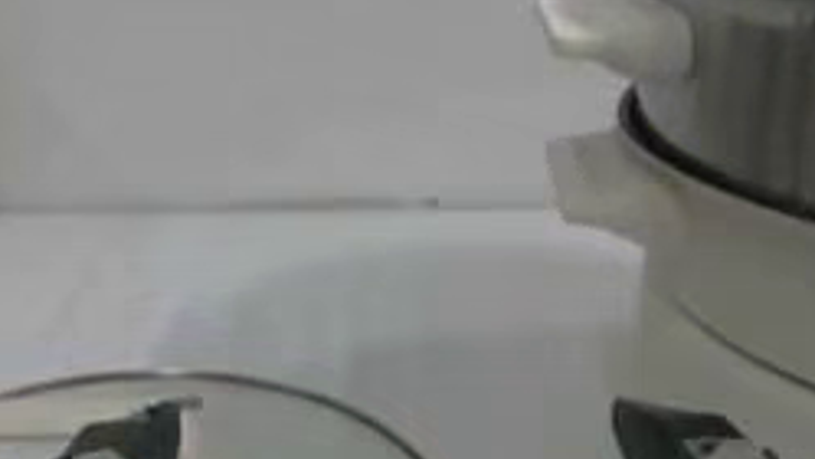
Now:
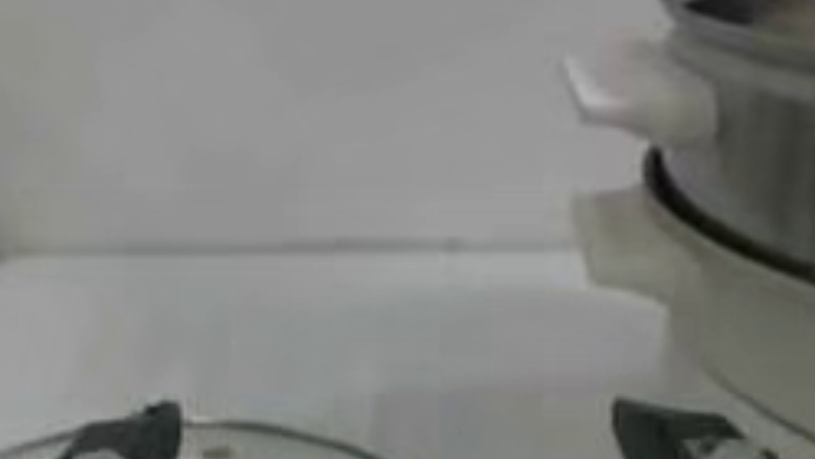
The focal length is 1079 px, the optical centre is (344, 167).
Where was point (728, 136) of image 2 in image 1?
[704, 65]
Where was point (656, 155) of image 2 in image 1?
[633, 97]
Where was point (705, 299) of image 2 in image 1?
[680, 235]
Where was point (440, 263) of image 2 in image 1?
[417, 220]
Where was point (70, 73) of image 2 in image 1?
[42, 27]
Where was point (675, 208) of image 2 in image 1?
[653, 147]
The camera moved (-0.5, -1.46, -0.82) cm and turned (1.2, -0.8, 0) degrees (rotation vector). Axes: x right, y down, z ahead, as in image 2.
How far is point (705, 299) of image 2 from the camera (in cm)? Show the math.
Same point in image 1: (680, 235)
Lens distortion: small
Corrected for the turn = (680, 235) rotated by (-1.2, 0.8, 0) degrees = (697, 258)
Disparity in y = 258 - 299 = -41 px
Pixels from centre = 258 - 167 = 91 px
Depth = (focal length × move down - pixels from centre × move ahead) / disparity = (1079 × (-1.46) - 91 × (-0.82)) / (-41) = (-1575.34 - (-74.62)) / (-41) = -1500.72 / (-41) = 36.6 cm
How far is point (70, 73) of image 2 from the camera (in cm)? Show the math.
Same point in image 1: (42, 27)
Lens distortion: small
Corrected for the turn = (42, 27) rotated by (-1.2, 0.8, 0) degrees = (59, 50)
Disparity in y = 50 - 73 = -23 px
Pixels from centre = 50 - 167 = -117 px
Depth = (focal length × move down - pixels from centre × move ahead) / disparity = (1079 × (-1.46) - (-117) × (-0.82)) / (-23) = (-1575.34 - 95.94) / (-23) = -1671.28 / (-23) = 72.7 cm
